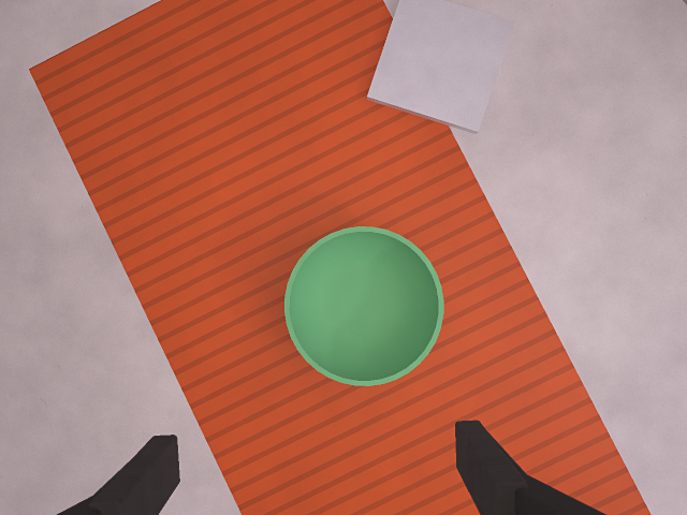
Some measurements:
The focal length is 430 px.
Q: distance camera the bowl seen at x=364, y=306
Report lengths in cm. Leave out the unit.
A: 28.2
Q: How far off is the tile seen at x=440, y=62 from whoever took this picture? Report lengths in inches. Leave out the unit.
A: 11.2
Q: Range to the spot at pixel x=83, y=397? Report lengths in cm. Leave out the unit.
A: 29.2
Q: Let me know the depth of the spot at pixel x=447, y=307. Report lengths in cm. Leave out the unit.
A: 28.4
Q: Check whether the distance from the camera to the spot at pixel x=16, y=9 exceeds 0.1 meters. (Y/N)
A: Y
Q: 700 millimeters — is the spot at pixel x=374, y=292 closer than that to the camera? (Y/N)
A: Y
